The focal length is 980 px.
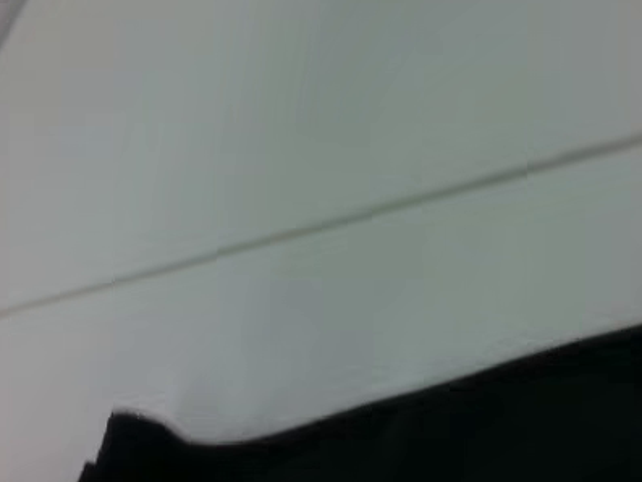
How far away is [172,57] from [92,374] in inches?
9.54

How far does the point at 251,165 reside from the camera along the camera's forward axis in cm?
49.7

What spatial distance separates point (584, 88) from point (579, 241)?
0.07 metres

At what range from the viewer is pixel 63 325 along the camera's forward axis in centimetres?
53.0

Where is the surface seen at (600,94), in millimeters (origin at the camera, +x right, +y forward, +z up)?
(104, 364, 55)

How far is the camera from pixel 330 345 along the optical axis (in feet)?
1.25

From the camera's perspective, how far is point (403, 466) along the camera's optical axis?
31.6 centimetres

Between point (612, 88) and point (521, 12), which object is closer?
point (612, 88)

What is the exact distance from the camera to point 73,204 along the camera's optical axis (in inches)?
23.98

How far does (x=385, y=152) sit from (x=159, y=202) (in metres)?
0.16

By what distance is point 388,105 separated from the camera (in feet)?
1.47

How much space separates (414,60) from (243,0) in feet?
0.65

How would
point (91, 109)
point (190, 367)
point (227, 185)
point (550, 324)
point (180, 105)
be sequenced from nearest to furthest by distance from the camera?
1. point (550, 324)
2. point (190, 367)
3. point (227, 185)
4. point (180, 105)
5. point (91, 109)

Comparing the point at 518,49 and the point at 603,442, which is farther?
the point at 518,49

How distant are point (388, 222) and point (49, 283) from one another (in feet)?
0.83

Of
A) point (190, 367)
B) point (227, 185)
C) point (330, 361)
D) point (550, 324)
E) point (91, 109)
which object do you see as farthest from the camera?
point (91, 109)

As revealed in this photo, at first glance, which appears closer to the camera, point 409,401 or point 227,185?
point 409,401

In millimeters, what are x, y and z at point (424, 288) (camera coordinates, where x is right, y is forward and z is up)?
(39, 367, -18)

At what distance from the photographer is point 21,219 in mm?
649

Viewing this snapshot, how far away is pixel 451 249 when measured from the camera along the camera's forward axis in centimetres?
36.9

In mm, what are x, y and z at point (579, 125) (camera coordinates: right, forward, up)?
(96, 361, 43)

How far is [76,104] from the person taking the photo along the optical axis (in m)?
0.70
